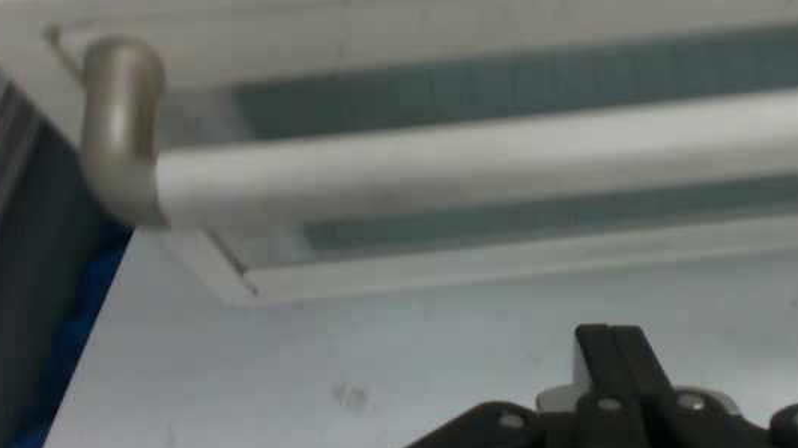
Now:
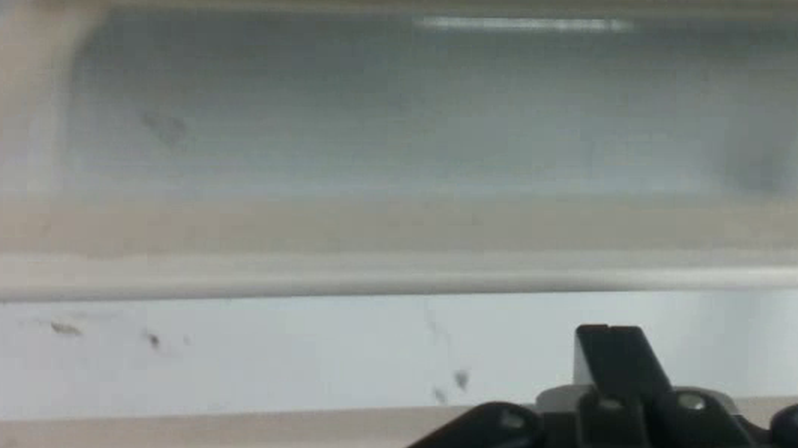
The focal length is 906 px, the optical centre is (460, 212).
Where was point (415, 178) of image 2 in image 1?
hidden
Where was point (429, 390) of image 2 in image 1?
out of view
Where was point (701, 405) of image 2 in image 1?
on the gripper
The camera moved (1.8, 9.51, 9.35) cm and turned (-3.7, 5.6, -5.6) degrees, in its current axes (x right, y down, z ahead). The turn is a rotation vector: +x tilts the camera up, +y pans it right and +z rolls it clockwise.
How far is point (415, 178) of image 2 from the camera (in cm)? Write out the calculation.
Match in image 1: hidden, so can't triangulate
Depth ≈ 41.4 cm
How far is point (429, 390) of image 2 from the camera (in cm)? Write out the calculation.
Match in image 1: out of view, so can't triangulate
Depth ≈ 38.6 cm
